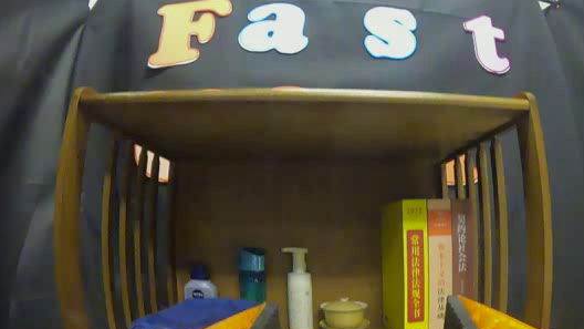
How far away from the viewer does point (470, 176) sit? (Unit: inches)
About 22.1 inches.
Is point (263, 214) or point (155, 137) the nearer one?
Point (155, 137).
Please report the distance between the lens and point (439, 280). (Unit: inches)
About 19.6 inches.
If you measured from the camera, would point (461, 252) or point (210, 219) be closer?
Point (461, 252).
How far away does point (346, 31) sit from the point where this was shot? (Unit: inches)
About 49.6 inches.
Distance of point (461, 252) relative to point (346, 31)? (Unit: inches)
About 41.4 inches.
